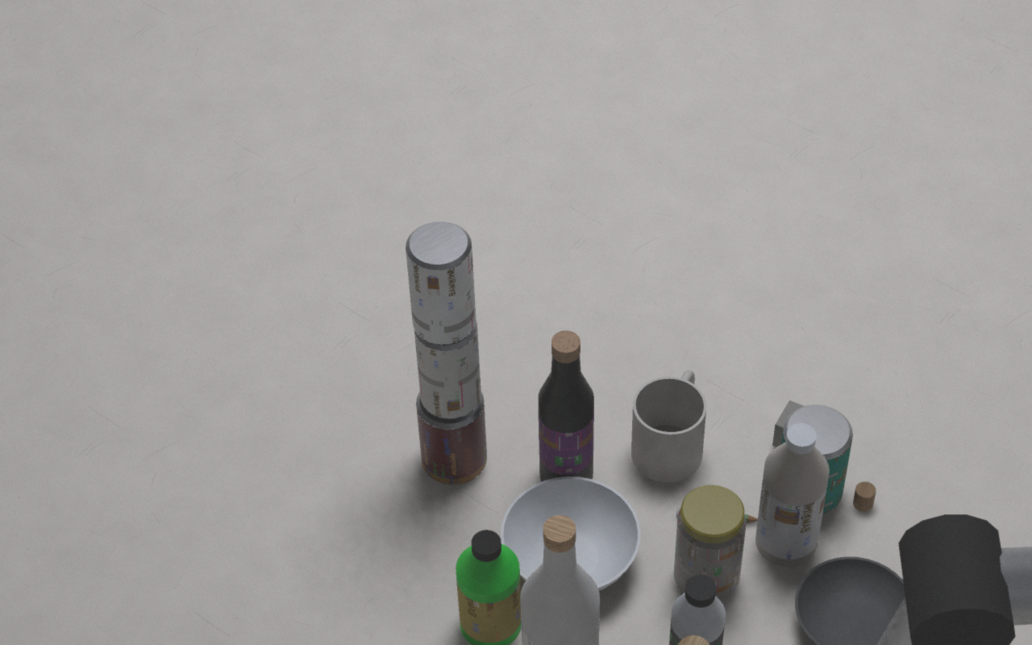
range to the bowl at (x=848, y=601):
6.9 ft
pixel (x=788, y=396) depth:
7.5 ft
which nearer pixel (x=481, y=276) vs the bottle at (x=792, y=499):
The bottle at (x=792, y=499)
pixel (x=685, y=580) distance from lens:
6.9 ft
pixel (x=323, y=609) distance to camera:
7.0 ft
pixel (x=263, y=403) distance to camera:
7.6 ft
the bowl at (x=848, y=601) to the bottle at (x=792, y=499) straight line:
0.5 ft
